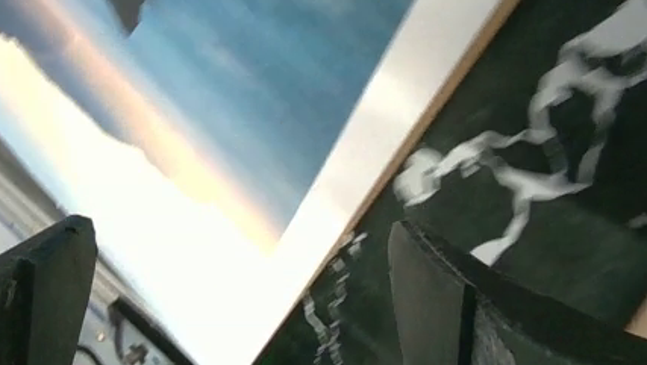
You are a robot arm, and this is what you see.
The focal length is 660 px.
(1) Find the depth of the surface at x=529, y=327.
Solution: 8.5 centimetres
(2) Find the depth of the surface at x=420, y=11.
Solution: 15.9 centimetres
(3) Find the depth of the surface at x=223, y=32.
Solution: 20.9 centimetres
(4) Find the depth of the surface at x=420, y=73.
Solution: 16.8 centimetres
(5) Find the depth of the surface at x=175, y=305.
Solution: 35.1 centimetres
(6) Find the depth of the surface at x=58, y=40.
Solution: 28.9 centimetres
